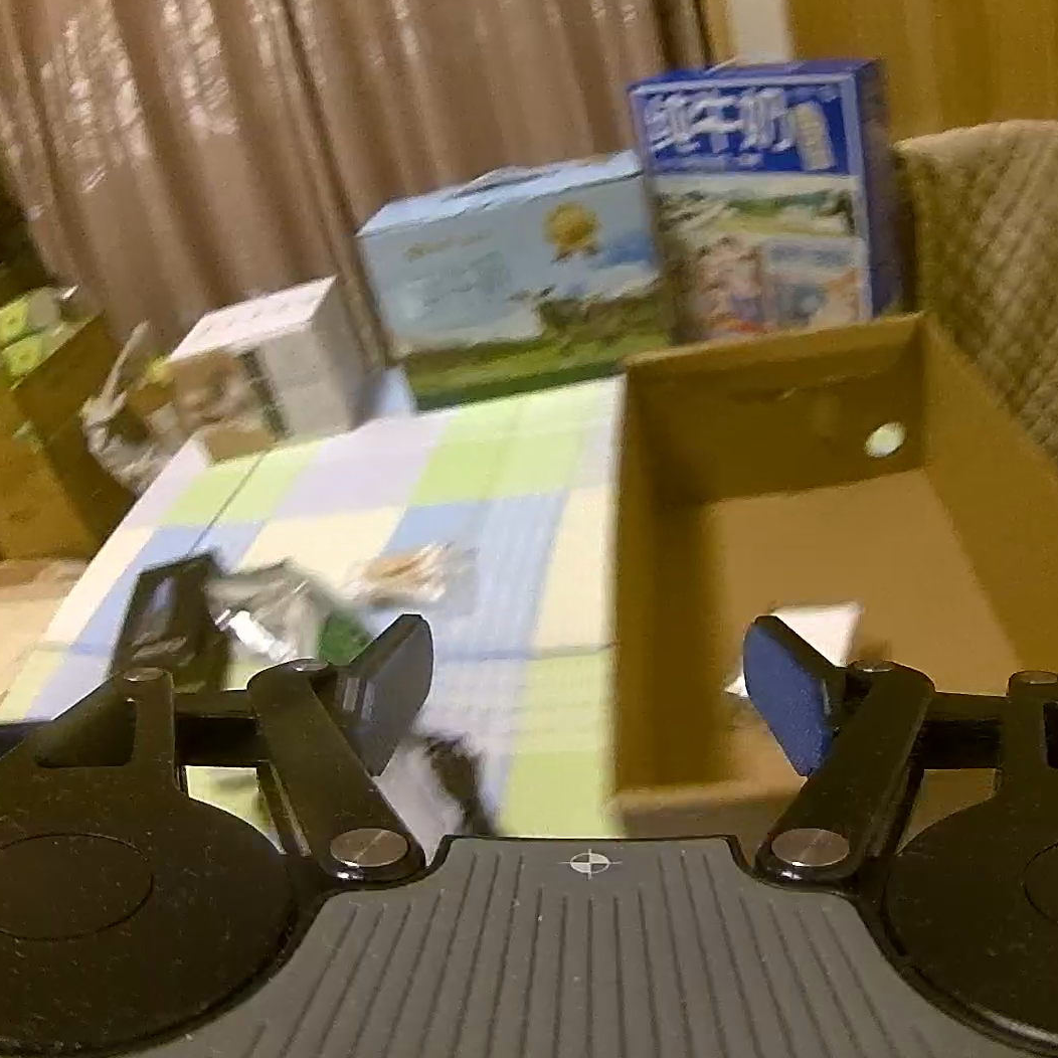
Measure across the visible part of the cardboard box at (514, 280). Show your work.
Physical span ≈ 26.8 cm
Opposite edges: (380, 310), (656, 250)
Apparent span = sqrt((656 - 380)^2 + (310 - 250)^2) = 282 px
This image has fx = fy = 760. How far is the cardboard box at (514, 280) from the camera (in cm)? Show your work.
Distance from the camera = focal length * physical span / apparent span = 760 * 26.8 / 282 = 72.2 cm
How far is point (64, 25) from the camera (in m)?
1.273
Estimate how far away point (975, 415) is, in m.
0.395
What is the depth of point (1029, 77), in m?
0.628
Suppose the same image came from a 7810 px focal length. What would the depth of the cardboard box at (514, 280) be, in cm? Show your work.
Distance from the camera = focal length * physical span / apparent span = 7810 * 26.8 / 282 = 742.2 cm
